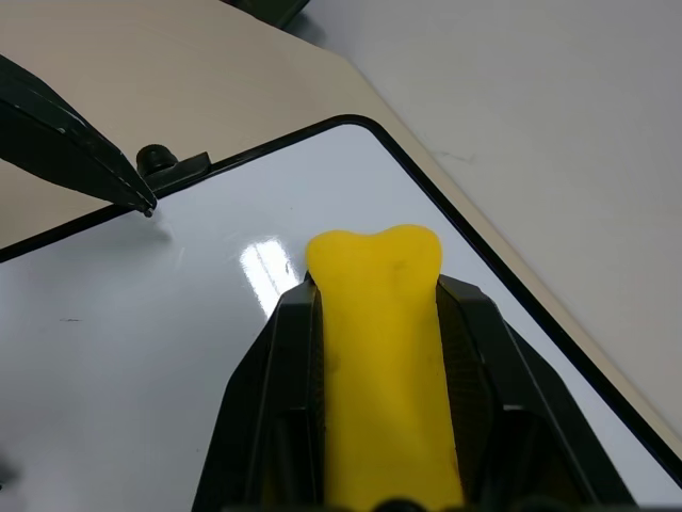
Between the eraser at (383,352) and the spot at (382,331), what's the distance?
0.5 centimetres

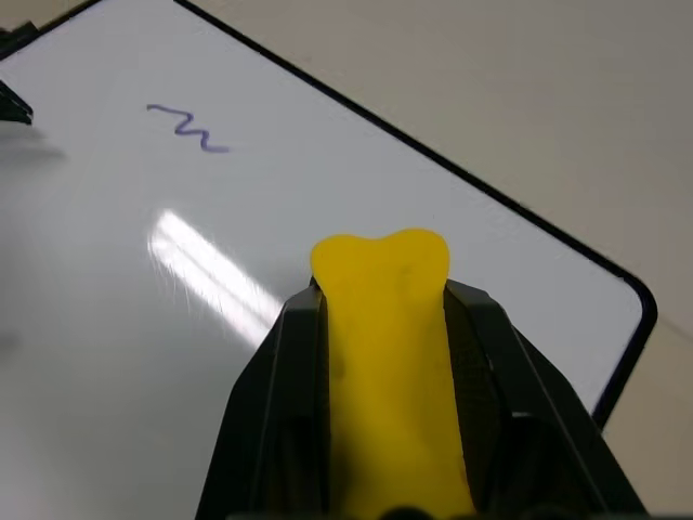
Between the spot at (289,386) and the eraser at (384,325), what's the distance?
3.7 centimetres

